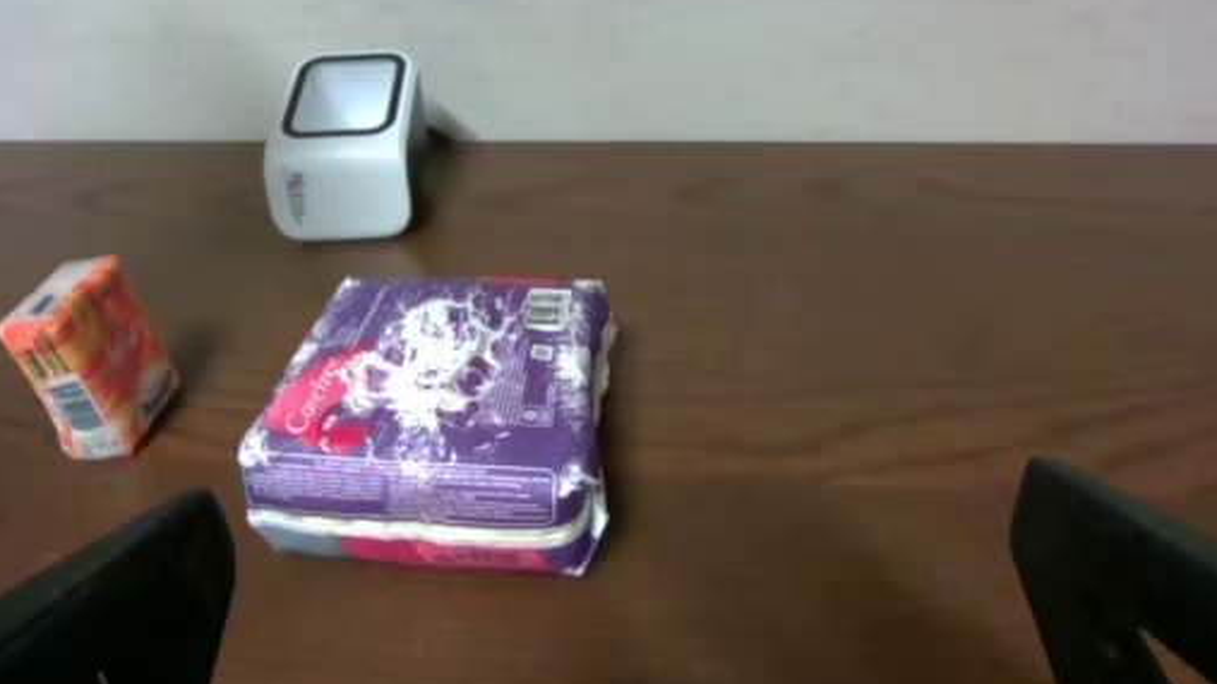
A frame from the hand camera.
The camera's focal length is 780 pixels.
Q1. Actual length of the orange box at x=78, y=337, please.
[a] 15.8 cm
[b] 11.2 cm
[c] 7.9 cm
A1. [c]

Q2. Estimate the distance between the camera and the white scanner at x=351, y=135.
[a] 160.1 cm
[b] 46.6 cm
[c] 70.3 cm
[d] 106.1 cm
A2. [b]

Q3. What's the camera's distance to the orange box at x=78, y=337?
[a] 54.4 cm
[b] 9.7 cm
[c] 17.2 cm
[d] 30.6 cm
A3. [d]

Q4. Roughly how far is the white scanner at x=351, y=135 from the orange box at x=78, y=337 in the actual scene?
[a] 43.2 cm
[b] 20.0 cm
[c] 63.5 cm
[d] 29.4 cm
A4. [b]

